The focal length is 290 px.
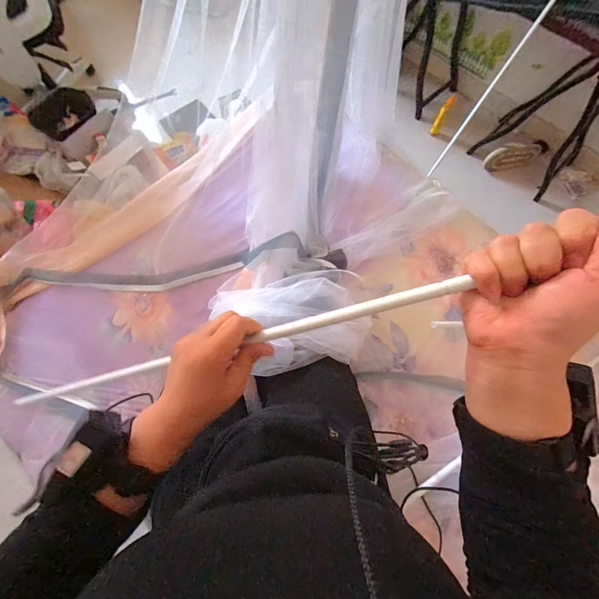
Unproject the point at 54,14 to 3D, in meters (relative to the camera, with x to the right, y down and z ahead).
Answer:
(-1.041, -1.214, 1.238)

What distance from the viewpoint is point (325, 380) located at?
62.6 centimetres

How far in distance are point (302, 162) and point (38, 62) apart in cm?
149.7

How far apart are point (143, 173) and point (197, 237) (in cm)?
77.6

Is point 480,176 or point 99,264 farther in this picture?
point 480,176

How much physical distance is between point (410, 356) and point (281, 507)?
0.521 metres

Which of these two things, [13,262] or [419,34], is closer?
[13,262]

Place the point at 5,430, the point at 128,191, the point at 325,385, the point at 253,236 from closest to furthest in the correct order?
the point at 325,385 < the point at 253,236 < the point at 5,430 < the point at 128,191

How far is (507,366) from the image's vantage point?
0.681 ft

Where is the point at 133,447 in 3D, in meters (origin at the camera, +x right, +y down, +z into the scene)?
(-0.147, 0.131, 0.257)

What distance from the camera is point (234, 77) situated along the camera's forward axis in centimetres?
74.5

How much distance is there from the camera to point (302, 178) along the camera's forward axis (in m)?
0.739

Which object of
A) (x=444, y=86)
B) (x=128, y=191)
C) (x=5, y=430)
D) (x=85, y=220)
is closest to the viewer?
(x=5, y=430)

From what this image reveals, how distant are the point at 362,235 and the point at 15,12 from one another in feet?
5.184

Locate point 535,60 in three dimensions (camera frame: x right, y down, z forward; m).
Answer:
(1.115, -1.133, 1.375)

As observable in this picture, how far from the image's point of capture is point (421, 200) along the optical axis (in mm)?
899

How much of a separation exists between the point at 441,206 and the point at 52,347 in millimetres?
1216

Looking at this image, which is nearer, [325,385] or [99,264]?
[325,385]

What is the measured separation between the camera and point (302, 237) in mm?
788

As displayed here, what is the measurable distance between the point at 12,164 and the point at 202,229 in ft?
3.449

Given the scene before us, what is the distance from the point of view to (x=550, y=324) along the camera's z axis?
0.616ft

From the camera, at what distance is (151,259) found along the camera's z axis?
2.724 feet

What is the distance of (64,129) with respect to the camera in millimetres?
1284
